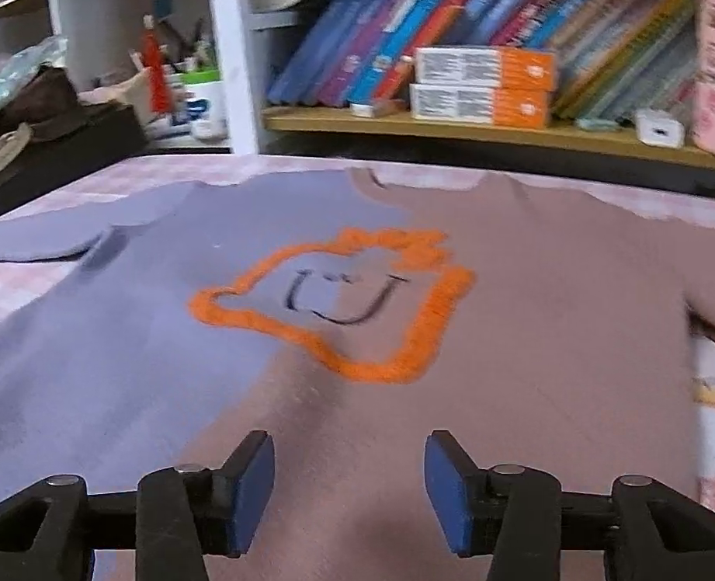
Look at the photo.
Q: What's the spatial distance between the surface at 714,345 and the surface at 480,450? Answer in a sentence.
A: As the crow flies, the surface at 714,345 to the surface at 480,450 is 162 millimeters.
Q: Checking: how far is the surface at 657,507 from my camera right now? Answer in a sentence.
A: The surface at 657,507 appears at a camera distance of 77 millimeters.
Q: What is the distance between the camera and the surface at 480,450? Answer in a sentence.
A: The surface at 480,450 has a depth from the camera of 218 millimeters.
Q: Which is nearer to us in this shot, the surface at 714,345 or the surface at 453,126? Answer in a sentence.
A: Comparing how far the surface at 714,345 and the surface at 453,126 are from the camera, the nearer is the surface at 714,345.
